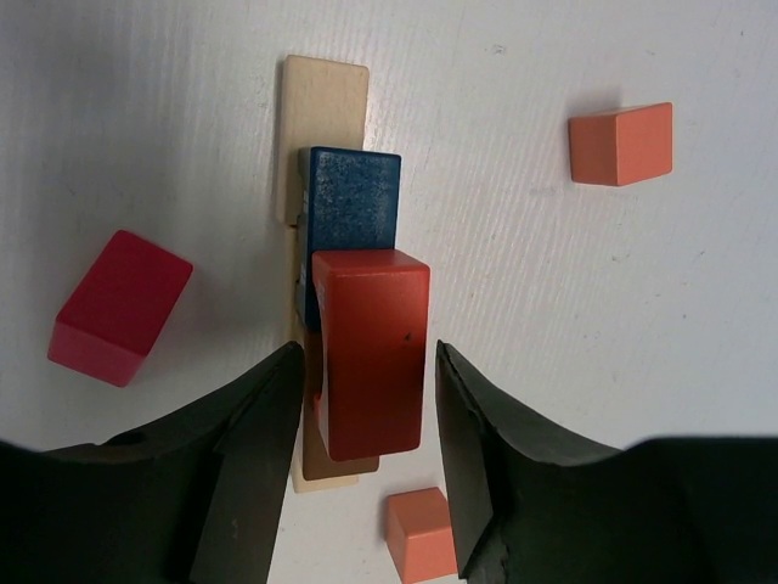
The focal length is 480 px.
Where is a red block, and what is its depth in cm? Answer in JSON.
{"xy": [110, 323], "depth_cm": 15.9}
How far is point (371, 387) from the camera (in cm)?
14.0
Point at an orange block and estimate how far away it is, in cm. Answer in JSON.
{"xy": [620, 146], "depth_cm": 19.5}
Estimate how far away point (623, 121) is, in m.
0.192
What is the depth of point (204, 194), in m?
0.180
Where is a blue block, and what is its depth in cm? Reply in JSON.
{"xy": [353, 185], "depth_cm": 15.2}
